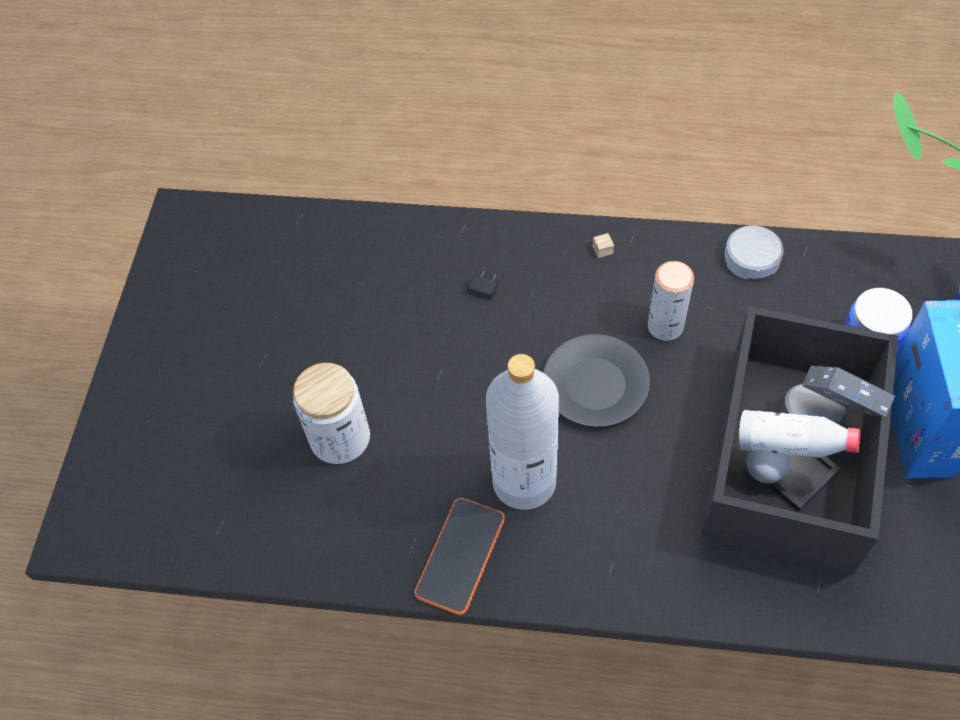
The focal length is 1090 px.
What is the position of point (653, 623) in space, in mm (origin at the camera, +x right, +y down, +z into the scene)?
(223, 338, 1393)

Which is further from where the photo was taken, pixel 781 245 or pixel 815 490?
pixel 781 245

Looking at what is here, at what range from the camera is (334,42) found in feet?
9.425

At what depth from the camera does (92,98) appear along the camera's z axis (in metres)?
2.807

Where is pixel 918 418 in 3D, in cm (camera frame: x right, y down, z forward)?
(57.5, 7.7, 142.4)

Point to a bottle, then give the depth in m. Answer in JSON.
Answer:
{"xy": [523, 434], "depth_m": 1.291}

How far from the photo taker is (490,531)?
1460 millimetres

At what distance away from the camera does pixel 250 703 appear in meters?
1.988

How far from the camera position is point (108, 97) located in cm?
280.6

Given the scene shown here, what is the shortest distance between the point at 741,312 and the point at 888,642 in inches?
20.35

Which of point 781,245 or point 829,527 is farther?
point 781,245

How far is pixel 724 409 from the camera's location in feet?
5.075

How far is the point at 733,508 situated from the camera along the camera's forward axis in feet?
4.427

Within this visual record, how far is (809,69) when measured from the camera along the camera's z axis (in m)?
2.743

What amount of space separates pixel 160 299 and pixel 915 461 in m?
1.129

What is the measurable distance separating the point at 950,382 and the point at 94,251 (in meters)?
1.939

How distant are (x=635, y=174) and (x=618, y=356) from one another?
1.107 meters

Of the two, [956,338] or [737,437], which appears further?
[737,437]

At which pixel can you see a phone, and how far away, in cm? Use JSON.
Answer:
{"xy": [459, 556], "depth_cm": 144.3}
